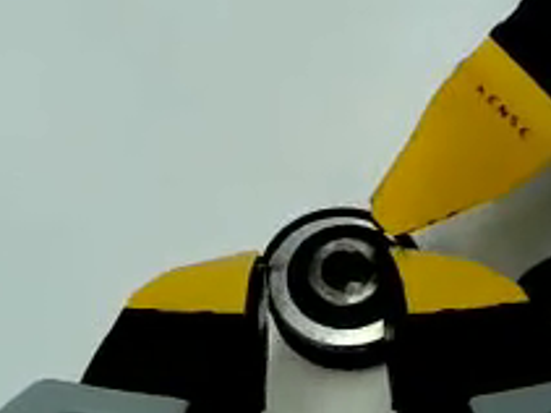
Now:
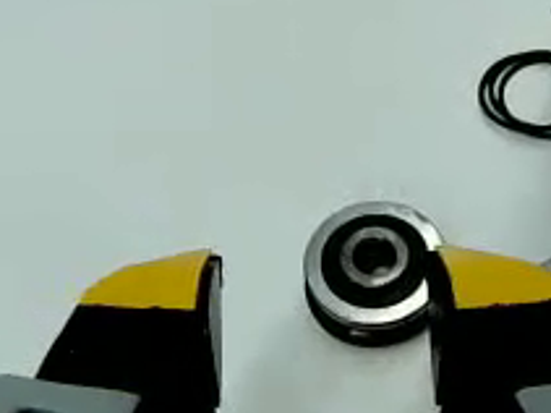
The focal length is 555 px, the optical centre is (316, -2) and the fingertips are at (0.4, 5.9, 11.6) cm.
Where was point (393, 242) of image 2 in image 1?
[365, 254]
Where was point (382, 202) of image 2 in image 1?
[349, 211]
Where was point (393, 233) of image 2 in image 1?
[364, 245]
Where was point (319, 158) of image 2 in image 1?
[277, 166]
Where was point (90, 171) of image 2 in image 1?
[36, 188]
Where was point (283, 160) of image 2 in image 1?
[238, 169]
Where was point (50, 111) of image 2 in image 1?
out of view
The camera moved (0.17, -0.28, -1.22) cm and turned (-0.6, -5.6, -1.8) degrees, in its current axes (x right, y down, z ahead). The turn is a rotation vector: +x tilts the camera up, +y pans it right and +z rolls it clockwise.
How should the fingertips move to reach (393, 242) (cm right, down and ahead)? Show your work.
In image 1: (365, 254)
Lens distortion: too large to triangulate
Estimated depth ≈ 14.9 cm
Right of the camera ≈ 2.2 cm
Down from the camera ≈ 7.1 cm
From the fingertips = (right, down, depth) − fingertips = (2.2, 7.1, 14.9) − (0.4, 5.9, 11.6) = (1.8, 1.2, 3.3) cm
Between the fingers? no
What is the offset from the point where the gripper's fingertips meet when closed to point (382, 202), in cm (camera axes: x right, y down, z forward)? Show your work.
In image 1: (349, 211)
Lens distortion: too large to triangulate
Estimated depth ≈ 16.3 cm
Right of the camera ≈ 2.0 cm
Down from the camera ≈ 6.3 cm
From the fingertips = (right, down, depth) − fingertips = (2.0, 6.3, 16.3) − (0.4, 5.9, 11.6) = (1.6, 0.4, 4.7) cm
Between the fingers? no
